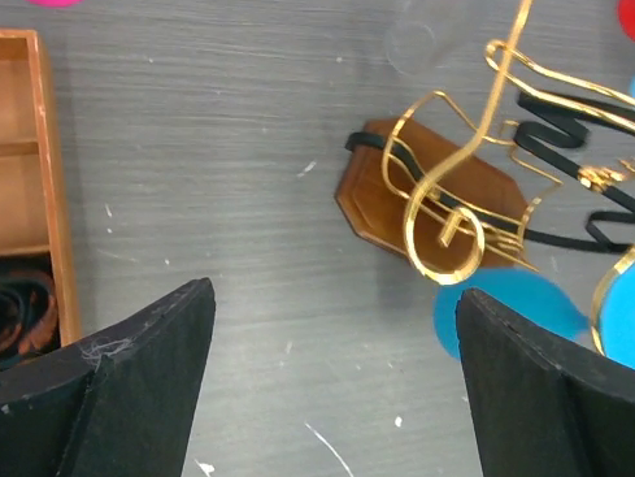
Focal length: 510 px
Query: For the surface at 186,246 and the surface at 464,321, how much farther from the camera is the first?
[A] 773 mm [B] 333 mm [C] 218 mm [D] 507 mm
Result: [B] 333 mm
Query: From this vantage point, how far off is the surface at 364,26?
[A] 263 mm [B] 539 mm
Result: [B] 539 mm
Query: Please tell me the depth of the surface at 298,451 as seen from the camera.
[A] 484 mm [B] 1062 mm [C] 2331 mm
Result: [A] 484 mm
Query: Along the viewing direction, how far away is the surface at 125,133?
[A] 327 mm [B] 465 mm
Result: [B] 465 mm
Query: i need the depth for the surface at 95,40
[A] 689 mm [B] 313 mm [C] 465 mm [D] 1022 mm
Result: [C] 465 mm
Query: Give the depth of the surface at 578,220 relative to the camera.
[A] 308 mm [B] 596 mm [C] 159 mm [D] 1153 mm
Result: [B] 596 mm
